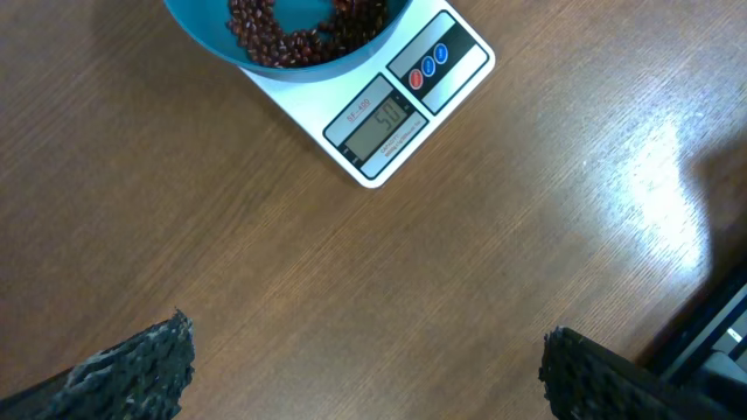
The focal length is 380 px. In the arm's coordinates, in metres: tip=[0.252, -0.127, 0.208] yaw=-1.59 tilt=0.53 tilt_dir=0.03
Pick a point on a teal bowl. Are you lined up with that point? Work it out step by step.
Teal bowl: pixel (208, 28)
Spot straight below the gripper: (380, 271)
Offset right in the picture ~ -0.116 m
Offset up in the picture ~ 0.167 m
Picture right, in the arm's axes = (cos(yaw), sin(yaw)) = (cos(-1.59), sin(-1.59)) = (-0.019, -1.000)
Picture up, in the arm's axes = (-sin(yaw), cos(yaw)) = (1.000, -0.019)
Move = offset right * picture right + offset up * picture up = -0.116 * (-0.019, -1.000) + 0.167 * (1.000, -0.019) = (0.169, 0.113) m
Goal = tip + move = (0.252, -0.127) + (0.169, 0.113) = (0.421, -0.014) m
Distance to move = sqrt(0.169**2 + 0.113**2) = 0.203 m
Lined up (within 0.02 m)? 0.203 >= 0.02, so no
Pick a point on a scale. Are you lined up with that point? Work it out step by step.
Scale: pixel (371, 111)
Spot straight below the gripper: (380, 271)
Offset right in the picture ~ -0.007 m
Offset up in the picture ~ 0.128 m
Picture right, in the arm's axes = (cos(yaw), sin(yaw)) = (cos(-1.59), sin(-1.59)) = (-0.019, -1.000)
Picture up, in the arm's axes = (-sin(yaw), cos(yaw)) = (1.000, -0.019)
Move = offset right * picture right + offset up * picture up = -0.007 * (-0.019, -1.000) + 0.128 * (1.000, -0.019) = (0.128, 0.005) m
Goal = tip + move = (0.252, -0.127) + (0.128, 0.005) = (0.380, -0.122) m
Distance to move = sqrt(0.128**2 + 0.005**2) = 0.128 m
Lined up (within 0.02 m)? 0.128 >= 0.02, so no
